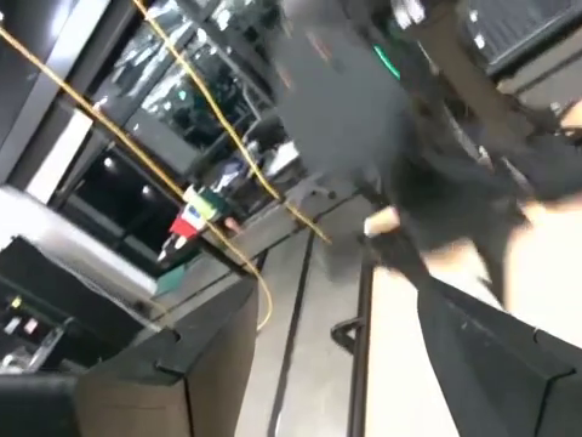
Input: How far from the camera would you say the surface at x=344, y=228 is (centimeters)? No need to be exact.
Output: 307 centimeters
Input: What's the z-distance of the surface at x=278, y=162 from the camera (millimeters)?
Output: 2285 millimeters
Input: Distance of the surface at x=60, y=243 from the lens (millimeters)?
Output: 4630 millimeters
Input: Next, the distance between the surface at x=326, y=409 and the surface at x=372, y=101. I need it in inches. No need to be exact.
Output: 81 inches
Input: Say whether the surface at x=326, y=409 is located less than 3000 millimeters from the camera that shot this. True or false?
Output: True
